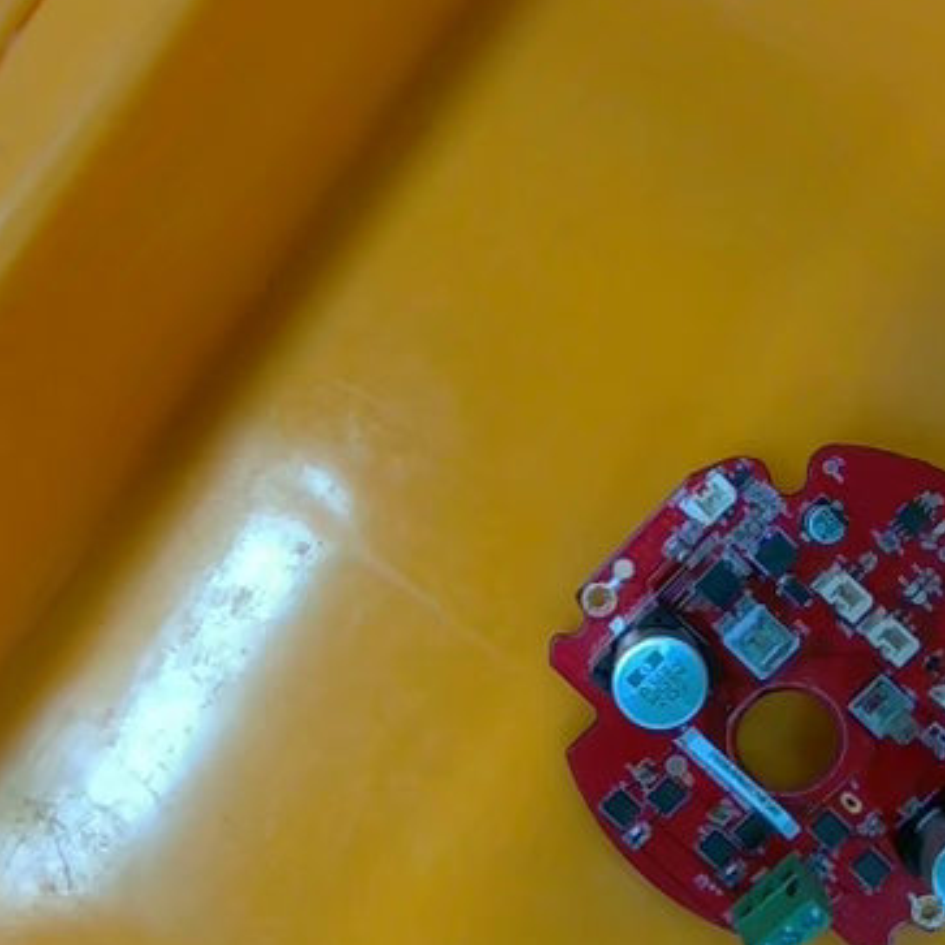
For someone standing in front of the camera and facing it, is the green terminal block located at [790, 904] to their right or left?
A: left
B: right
A
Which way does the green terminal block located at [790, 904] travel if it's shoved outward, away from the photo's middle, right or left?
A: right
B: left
A
